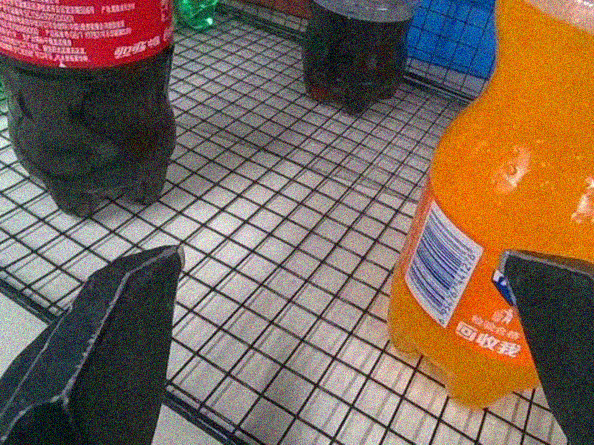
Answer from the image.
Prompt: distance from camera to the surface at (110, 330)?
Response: 6.6cm

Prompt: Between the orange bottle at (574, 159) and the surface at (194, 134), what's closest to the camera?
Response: The orange bottle at (574, 159)

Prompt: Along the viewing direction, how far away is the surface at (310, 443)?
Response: 15.6cm

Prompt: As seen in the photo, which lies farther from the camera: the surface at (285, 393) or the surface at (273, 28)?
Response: The surface at (273, 28)

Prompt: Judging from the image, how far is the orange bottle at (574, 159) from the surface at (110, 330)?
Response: 10.3cm

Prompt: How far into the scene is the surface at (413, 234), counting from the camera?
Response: 15.6cm

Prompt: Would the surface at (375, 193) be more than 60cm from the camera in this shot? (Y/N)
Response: N

